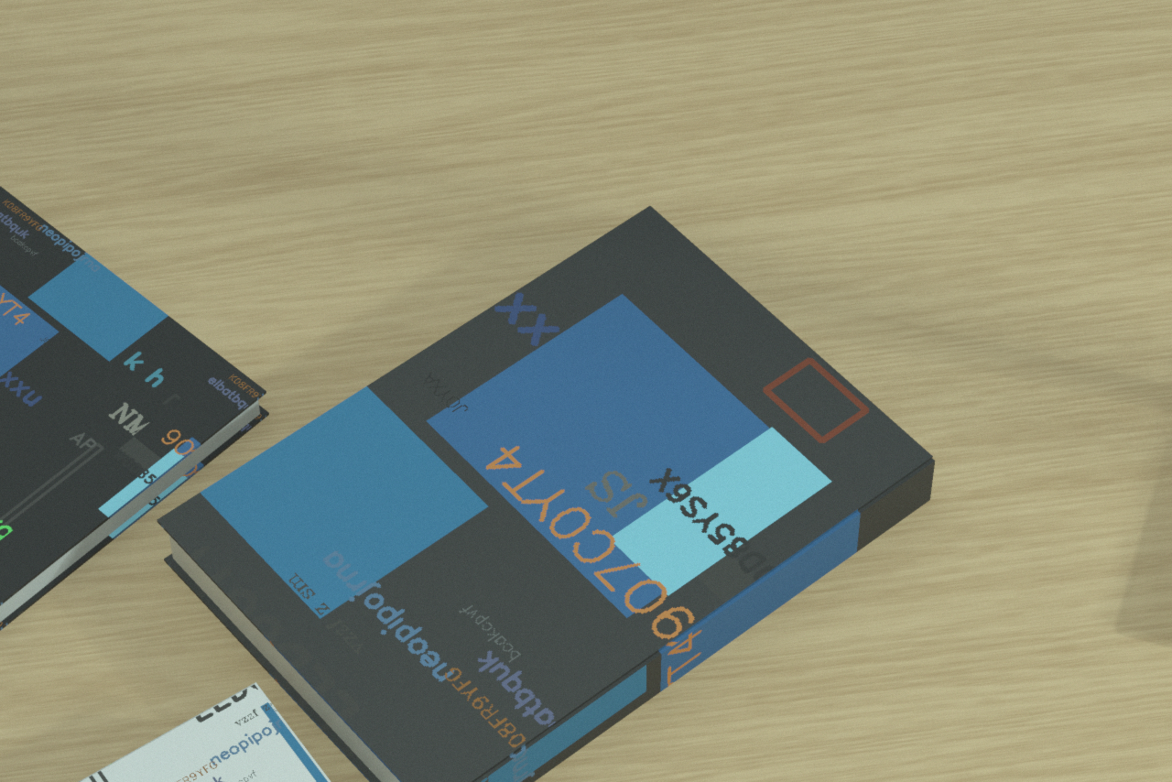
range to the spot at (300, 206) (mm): 996
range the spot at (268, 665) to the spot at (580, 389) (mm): 114
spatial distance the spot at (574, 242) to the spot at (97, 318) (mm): 139
